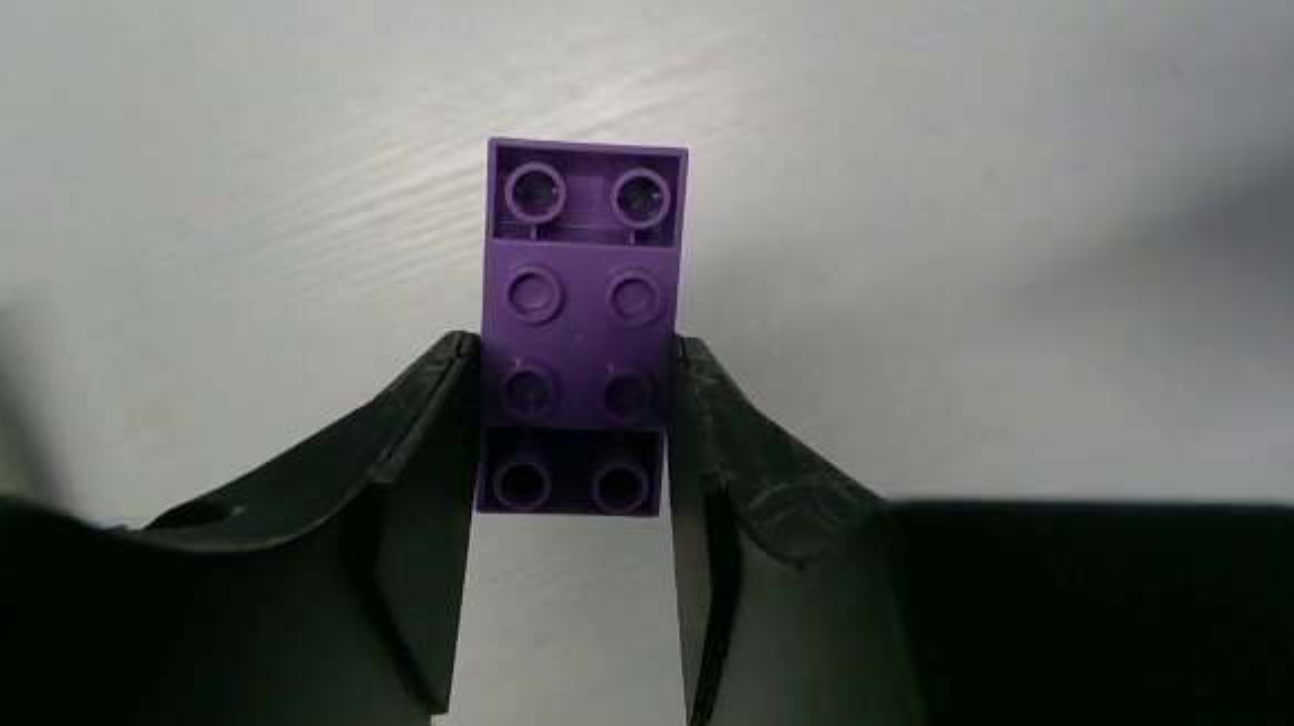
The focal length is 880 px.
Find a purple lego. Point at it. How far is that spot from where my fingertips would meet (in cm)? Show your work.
Where the fingertips would meet: pixel (575, 355), depth ≈ 14.9 cm
Purple lego: pixel (586, 215), depth ≈ 14.1 cm
Ahead = object depth − fingertip depth = 14.1 − 14.9 = -0.8 cm
Right of the fingertips ≈ 0.2 cm
Down from the fingertips ≈ -2.3 cm
Straight-line distance = √(ahead² + right² + down²) = √((-0.8)² + 0.2² + (-2.3)²) = 2.4 cm
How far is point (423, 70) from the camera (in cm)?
33.0
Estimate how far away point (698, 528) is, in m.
0.10
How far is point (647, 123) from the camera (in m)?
0.33
